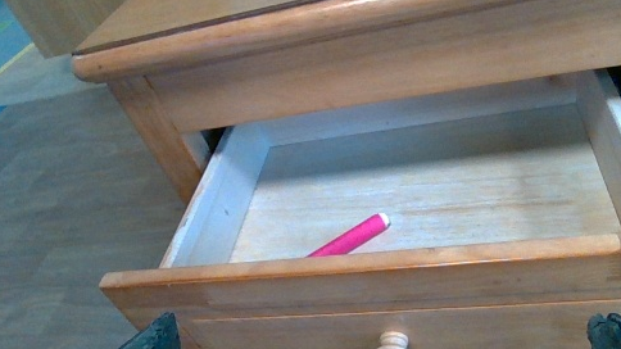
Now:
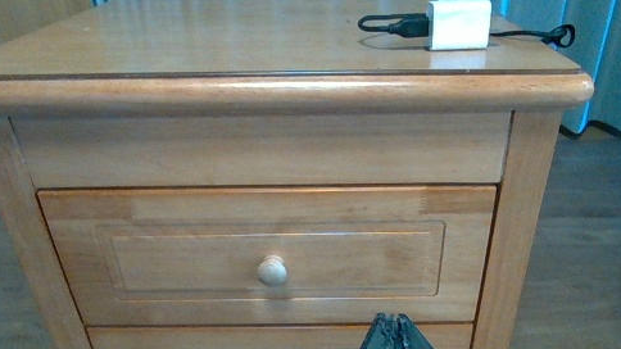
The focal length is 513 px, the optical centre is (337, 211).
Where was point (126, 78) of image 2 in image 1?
[235, 19]
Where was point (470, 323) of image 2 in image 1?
hidden
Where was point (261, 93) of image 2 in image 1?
[366, 9]
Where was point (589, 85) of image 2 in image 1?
out of view
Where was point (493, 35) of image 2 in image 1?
out of view
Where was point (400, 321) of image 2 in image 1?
on the gripper
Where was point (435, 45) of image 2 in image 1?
out of view
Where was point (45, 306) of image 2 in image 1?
hidden
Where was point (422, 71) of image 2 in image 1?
out of view
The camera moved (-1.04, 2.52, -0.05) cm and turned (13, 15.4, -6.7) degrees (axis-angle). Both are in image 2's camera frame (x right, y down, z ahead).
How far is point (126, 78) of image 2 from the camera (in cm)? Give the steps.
Same point in image 1: (235, 19)
Lens distortion: small
With the camera's turn undone = (235, 19) rotated by (-13, -15.4, 6.7) degrees = (109, 114)
Disparity in y = 114 − 78 = 36 px
Pixels from centre = 114 − 211 = -97 px
Depth = (focal length × move down − pixels from centre × move ahead) ÷ disparity = (513 × 2.52 − (-97) × (-0.05)) ÷ 36 = (1292.76 − 4.85) ÷ 36 = 1287.91 ÷ 36 = 35.8 cm
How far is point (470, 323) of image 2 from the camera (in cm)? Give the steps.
Same point in image 1: hidden, so can't triangulate
Depth ≈ 49.2 cm
